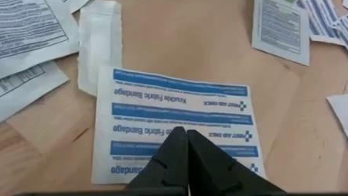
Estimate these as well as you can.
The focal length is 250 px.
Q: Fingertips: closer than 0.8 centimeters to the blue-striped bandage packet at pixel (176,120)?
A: nope
